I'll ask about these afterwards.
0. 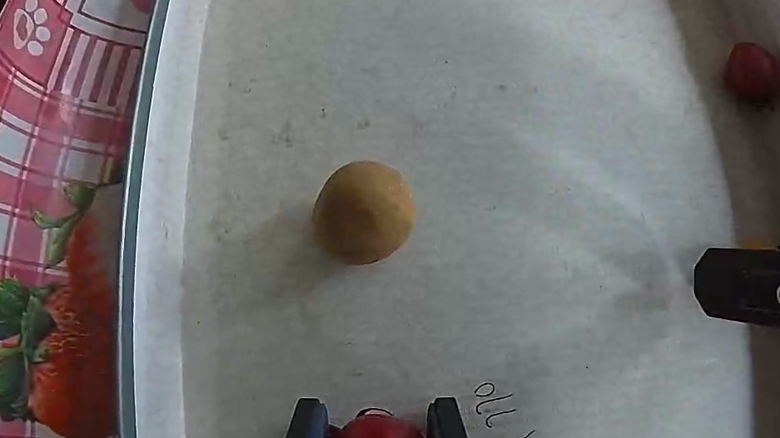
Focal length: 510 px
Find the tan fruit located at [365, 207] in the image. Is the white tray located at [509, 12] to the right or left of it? right
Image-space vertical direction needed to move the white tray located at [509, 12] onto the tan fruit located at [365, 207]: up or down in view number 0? down
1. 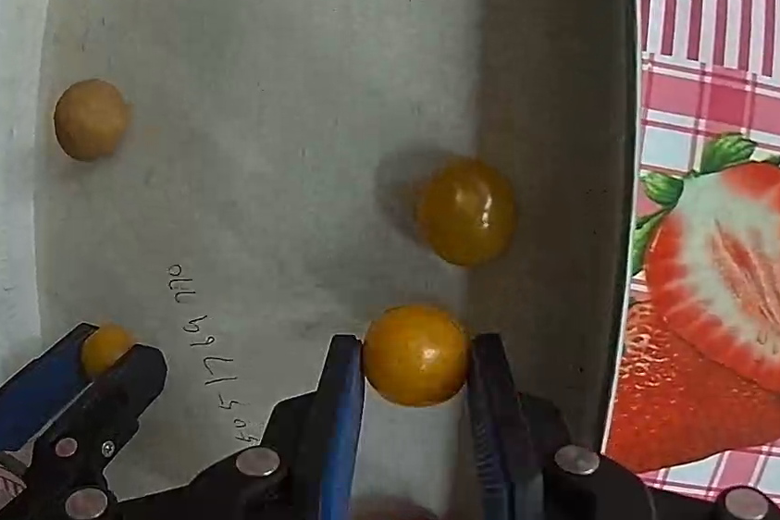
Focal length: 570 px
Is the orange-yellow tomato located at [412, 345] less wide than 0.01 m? no
